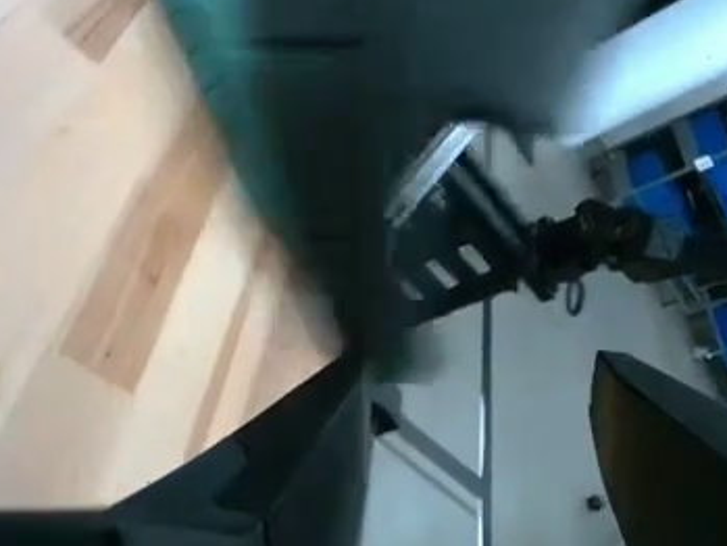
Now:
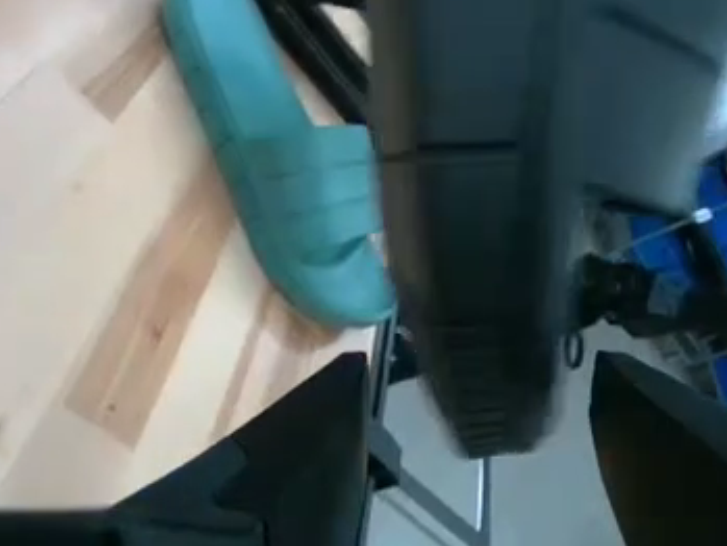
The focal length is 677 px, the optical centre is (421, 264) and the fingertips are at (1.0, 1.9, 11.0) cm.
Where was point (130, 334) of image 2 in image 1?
[125, 280]
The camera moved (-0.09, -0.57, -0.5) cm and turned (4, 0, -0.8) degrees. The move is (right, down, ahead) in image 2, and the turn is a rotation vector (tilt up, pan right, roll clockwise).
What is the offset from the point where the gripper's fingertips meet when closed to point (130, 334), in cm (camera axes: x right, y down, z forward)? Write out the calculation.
In image 1: (125, 280)
Lens distortion: small
Corrected for the turn = (125, 280) rotated by (-4, 0, 0.8) degrees = (123, 323)
Shift in y = 323 − 334 = -11 px
Pixels from centre = 323 − 264 = 59 px
Depth = (focal length × move down − pixels from centre × move ahead) ÷ shift = (677 × (-0.57) − 59 × (-0.5)) ÷ (-11) = (-385.89 − (-29.5)) ÷ (-11) = -356.39 ÷ (-11) = 32.4 cm
Right of the camera = (x − centre x) × depth ÷ focal length = (130 − 421) × 32.4 ÷ 677 = -13.9 cm
Down from the camera = (y − centre y) × depth ÷ focal length = (334 − 264) × 32.4 ÷ 677 = 3.4 cm
Offset = (right, down, depth) − fingertips = (-13.9, 3.4, 32.4) − (1.0, 1.9, 11.0) = (-14.9, 1.5, 21.4) cm
Between the fingers? no
